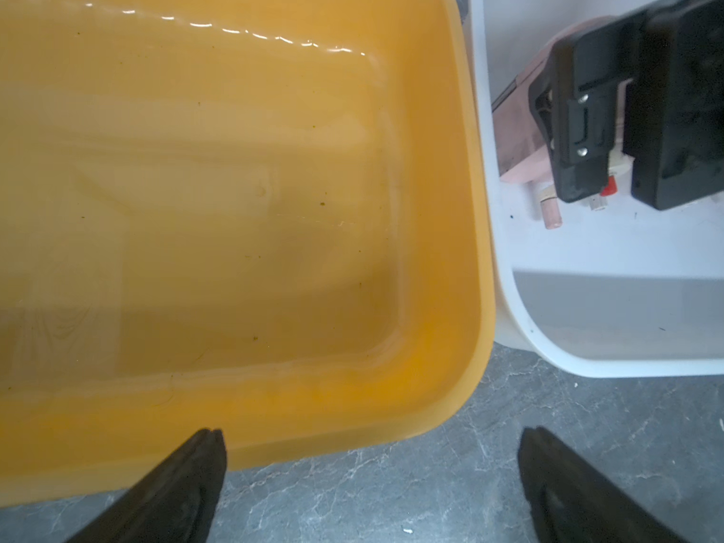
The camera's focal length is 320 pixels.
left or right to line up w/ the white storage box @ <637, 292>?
right
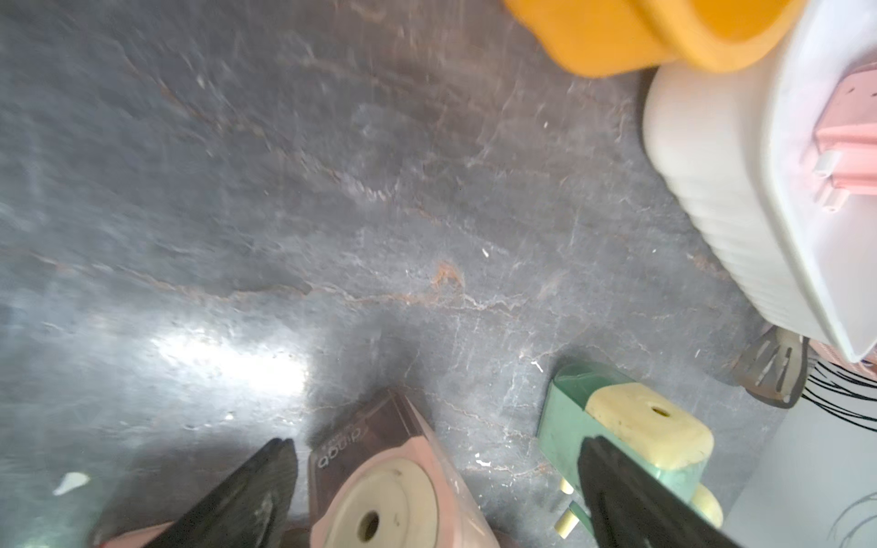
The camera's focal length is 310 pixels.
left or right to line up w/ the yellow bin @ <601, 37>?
right
